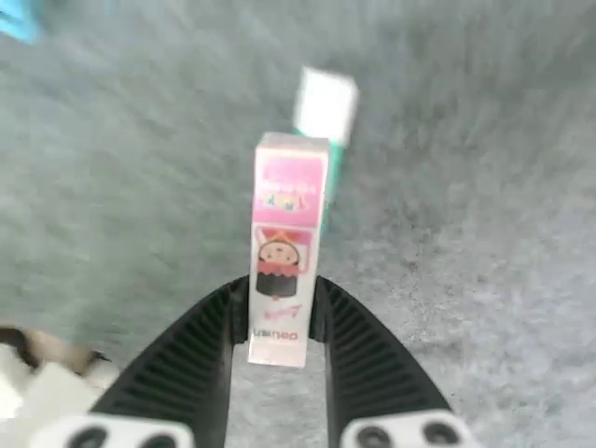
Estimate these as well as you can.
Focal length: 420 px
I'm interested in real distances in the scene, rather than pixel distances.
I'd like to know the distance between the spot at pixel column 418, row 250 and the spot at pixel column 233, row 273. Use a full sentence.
The spot at pixel column 418, row 250 and the spot at pixel column 233, row 273 are 9.4 cm apart.
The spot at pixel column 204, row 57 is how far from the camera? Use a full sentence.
The distance between the camera and the spot at pixel column 204, row 57 comes out to 17.2 cm.
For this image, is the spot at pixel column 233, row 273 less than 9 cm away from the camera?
Nope
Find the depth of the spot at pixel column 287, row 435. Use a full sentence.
In this image, the depth of the spot at pixel column 287, row 435 is roughly 26.3 cm.
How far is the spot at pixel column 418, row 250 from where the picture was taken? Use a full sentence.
The spot at pixel column 418, row 250 has a depth from the camera of 20.9 cm.
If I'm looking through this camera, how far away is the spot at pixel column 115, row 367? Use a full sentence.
In camera coordinates, the spot at pixel column 115, row 367 has a depth of 23.2 cm.
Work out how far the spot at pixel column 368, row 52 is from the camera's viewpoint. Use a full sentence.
The spot at pixel column 368, row 52 appears at a camera distance of 17.0 cm.
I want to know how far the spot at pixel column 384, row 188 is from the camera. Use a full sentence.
The spot at pixel column 384, row 188 appears at a camera distance of 19.5 cm.
